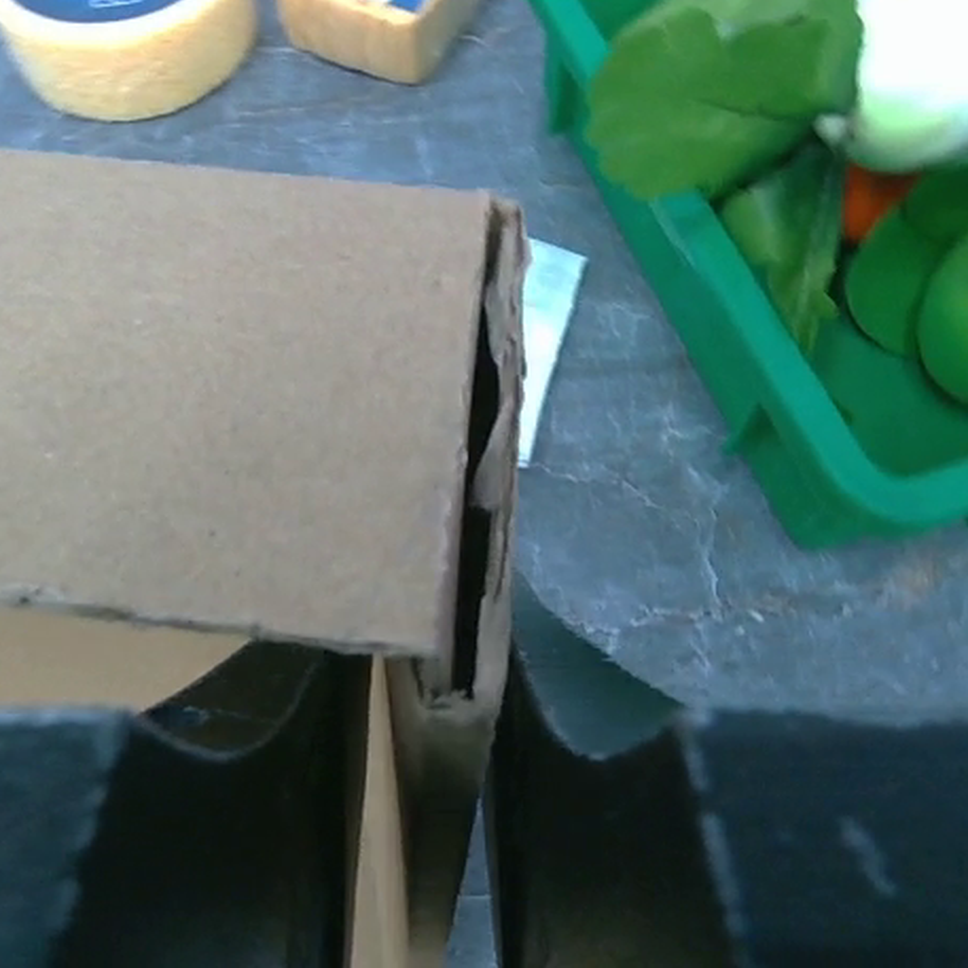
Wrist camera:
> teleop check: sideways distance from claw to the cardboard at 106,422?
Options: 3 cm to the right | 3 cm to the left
3 cm to the left
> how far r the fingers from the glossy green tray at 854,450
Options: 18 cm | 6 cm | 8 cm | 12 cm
12 cm
